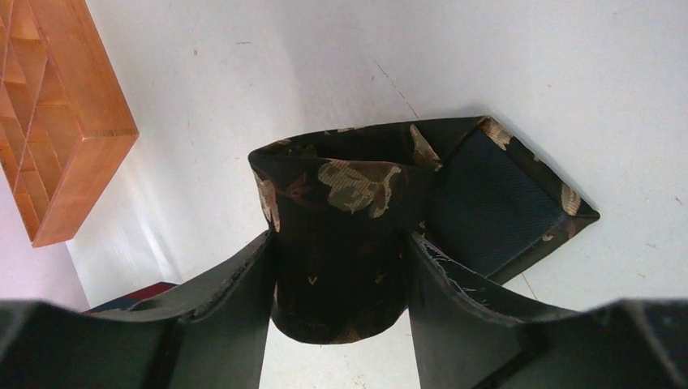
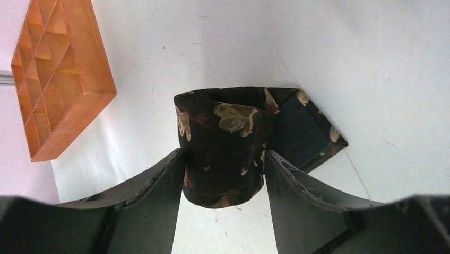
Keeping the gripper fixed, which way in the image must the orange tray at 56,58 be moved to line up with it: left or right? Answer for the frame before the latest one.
right
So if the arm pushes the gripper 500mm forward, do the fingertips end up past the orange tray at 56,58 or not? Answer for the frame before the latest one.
Yes.
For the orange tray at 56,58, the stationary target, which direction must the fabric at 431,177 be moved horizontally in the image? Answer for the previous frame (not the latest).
left
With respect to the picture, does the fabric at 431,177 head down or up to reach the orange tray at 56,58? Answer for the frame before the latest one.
up
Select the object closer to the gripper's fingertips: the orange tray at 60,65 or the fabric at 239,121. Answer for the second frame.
fabric
